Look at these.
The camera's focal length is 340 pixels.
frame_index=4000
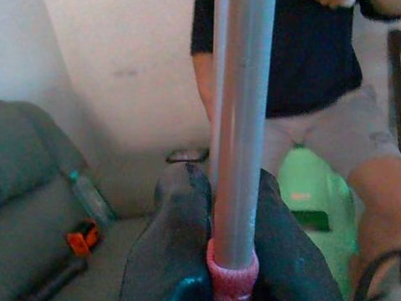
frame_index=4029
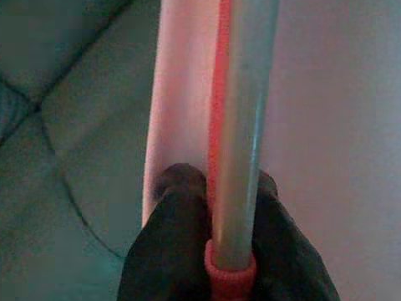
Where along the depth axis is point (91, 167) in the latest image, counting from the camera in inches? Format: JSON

{"result_in": 19.9}

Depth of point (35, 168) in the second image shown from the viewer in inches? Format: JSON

{"result_in": 23.7}

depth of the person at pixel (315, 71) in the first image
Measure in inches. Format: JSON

{"result_in": 36.0}

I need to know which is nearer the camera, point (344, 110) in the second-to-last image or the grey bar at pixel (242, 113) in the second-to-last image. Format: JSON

{"result": "grey bar at pixel (242, 113) in the second-to-last image"}

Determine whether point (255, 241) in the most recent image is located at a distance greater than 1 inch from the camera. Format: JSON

{"result": true}

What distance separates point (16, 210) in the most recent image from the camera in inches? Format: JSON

{"result_in": 22.6}

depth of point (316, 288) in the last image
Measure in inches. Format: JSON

{"result_in": 2.1}

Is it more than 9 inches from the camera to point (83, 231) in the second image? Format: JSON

{"result": true}

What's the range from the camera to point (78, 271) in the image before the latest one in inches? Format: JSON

{"result_in": 36.0}

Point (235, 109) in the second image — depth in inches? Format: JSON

{"result_in": 2.2}

